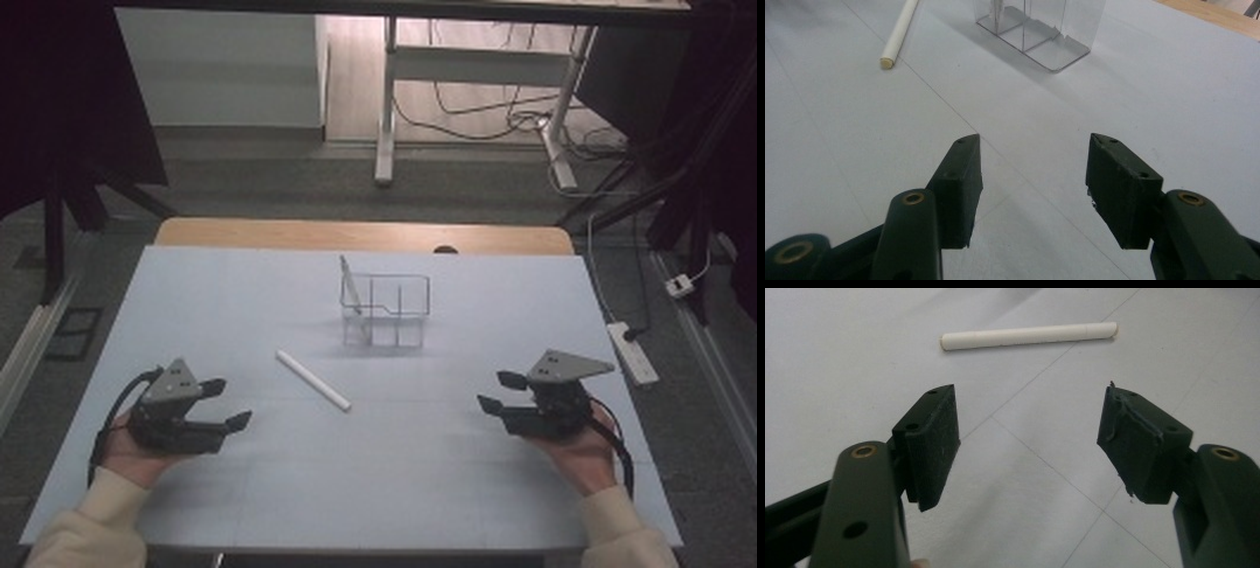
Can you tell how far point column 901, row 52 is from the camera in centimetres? 25.8 centimeters
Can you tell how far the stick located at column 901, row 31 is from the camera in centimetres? 26.4 centimeters
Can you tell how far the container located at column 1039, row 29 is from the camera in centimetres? 21.6 centimeters
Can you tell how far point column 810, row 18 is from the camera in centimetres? 29.7 centimeters
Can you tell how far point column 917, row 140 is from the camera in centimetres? 19.2 centimeters
